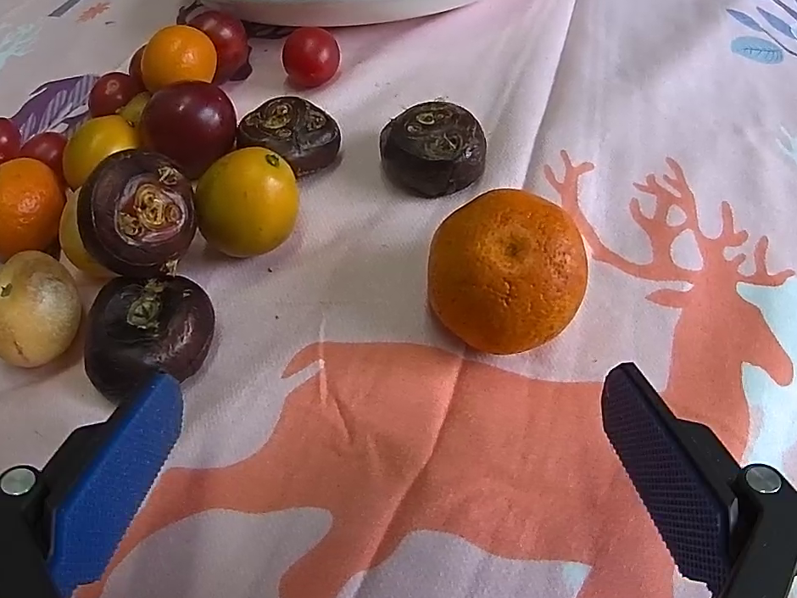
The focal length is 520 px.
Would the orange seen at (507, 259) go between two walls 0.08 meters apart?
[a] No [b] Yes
[b]
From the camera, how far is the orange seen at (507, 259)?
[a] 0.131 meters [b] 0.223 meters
[a]
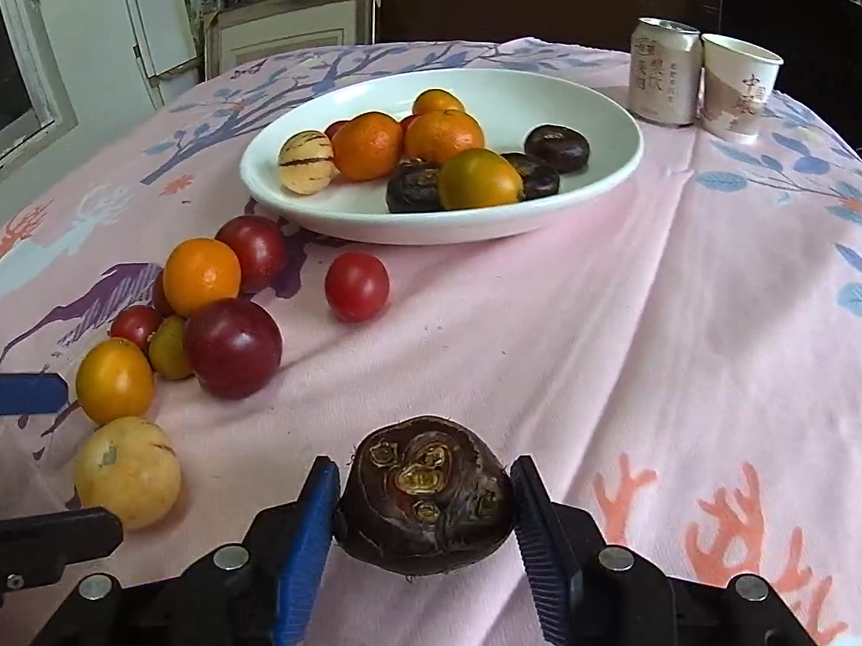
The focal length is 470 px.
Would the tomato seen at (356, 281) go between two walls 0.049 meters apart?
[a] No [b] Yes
[b]
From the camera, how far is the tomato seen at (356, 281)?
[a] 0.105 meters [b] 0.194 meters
[b]
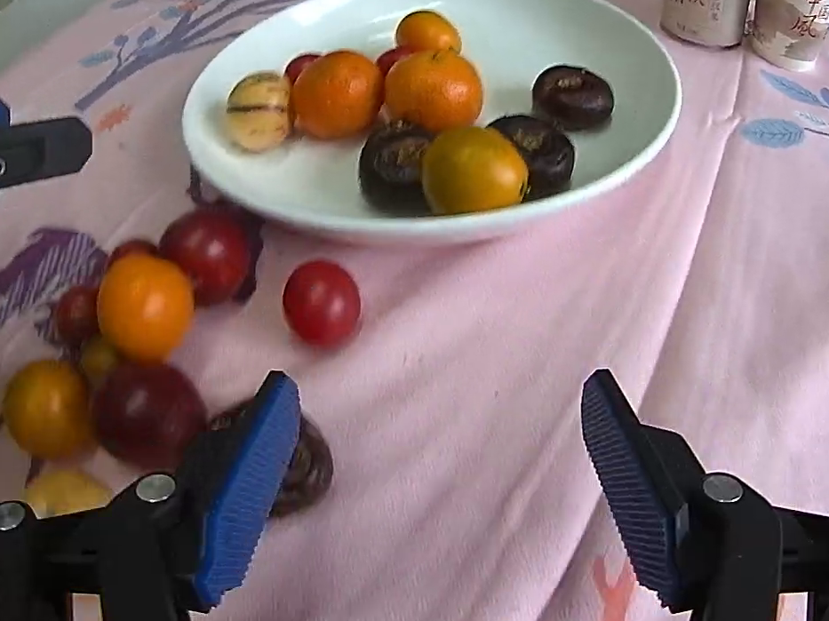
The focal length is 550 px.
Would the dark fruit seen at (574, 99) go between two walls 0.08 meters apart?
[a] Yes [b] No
[a]
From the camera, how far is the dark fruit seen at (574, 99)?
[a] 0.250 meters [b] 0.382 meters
[a]
